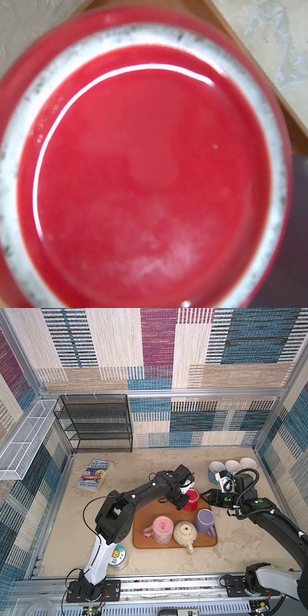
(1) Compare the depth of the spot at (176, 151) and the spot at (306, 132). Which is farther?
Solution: The spot at (306, 132).
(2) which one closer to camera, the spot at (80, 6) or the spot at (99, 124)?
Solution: The spot at (99, 124).
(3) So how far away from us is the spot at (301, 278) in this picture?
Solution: 117 mm.
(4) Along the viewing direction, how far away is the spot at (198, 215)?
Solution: 67 mm.
